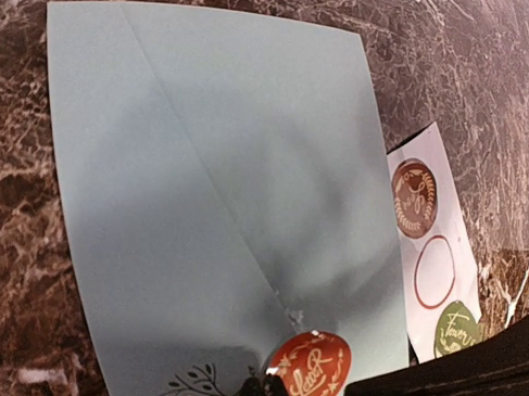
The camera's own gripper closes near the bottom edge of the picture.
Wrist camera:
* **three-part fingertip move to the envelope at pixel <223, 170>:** Left 1 cm, up 5 cm, forward 3 cm
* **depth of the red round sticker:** 10 cm
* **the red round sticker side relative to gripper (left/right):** Right
